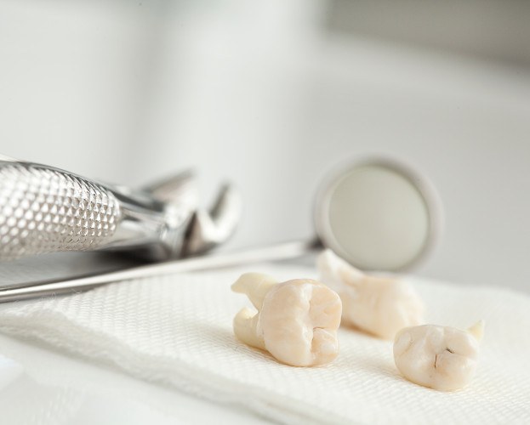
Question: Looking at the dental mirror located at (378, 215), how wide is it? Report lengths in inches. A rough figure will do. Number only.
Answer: 1

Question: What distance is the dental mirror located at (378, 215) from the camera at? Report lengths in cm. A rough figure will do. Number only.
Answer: 23

